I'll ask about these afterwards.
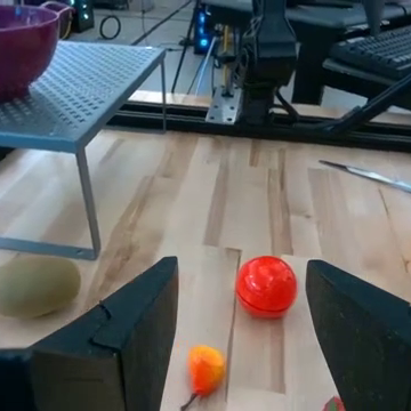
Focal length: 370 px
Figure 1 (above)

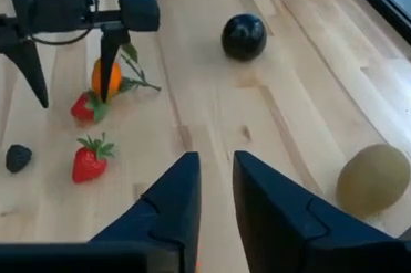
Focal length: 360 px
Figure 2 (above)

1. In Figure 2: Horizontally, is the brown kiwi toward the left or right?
Right.
